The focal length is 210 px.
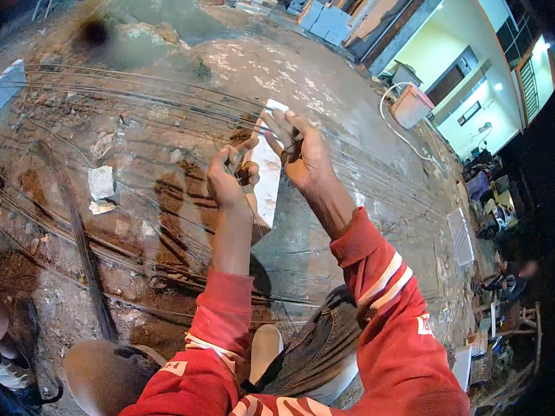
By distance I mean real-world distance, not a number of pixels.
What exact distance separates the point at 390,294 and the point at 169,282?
57.5cm

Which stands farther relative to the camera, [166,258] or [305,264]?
[305,264]

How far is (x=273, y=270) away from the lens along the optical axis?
72.8 centimetres

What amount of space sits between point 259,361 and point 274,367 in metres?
0.144

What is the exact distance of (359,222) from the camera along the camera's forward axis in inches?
11.45

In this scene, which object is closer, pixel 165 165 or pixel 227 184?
pixel 227 184

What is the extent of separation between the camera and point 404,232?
4.072 ft

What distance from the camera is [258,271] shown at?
27.67 inches

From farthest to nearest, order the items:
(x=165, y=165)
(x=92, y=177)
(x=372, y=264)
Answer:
(x=165, y=165), (x=92, y=177), (x=372, y=264)

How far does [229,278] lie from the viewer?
30.3 centimetres

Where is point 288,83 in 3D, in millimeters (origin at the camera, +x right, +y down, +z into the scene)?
(105, -1008, 1526)

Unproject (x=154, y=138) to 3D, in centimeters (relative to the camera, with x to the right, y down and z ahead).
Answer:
(-50.0, -28.5, 73.6)

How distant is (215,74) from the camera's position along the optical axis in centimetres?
114.6

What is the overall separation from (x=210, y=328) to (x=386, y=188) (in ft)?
4.777

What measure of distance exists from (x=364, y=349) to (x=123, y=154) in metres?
0.927

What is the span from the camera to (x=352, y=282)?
29.9cm

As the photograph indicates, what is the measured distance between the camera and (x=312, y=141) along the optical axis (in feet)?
0.966

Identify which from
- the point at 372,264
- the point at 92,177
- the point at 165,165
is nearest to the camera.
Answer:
the point at 372,264

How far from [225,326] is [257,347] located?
0.362 metres

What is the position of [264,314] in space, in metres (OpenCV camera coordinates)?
(-0.035, 0.348, 0.629)

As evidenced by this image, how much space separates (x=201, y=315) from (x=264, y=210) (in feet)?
1.102

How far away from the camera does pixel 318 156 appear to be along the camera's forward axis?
11.56 inches

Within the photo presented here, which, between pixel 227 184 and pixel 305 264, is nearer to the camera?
pixel 227 184
